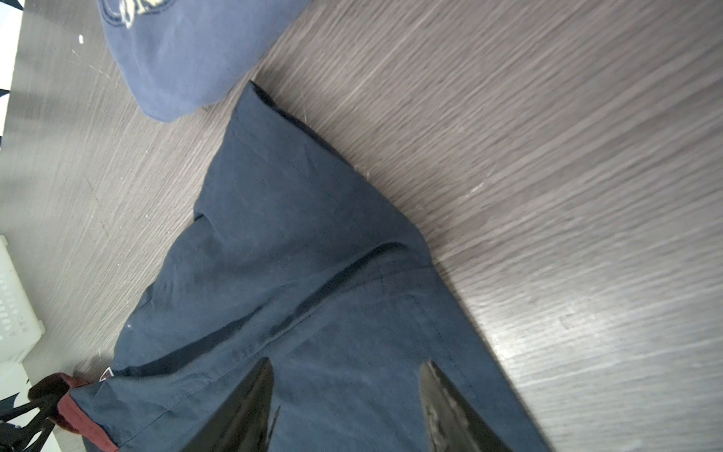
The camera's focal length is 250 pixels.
Give me the depth of point [130, 88]. (Unit: centimetres) 15.8
Using depth, how far is point [544, 354] from point [622, 81] in centimetres? 10.4
What depth does the camera see point [622, 81] at in centimetres? 8.7
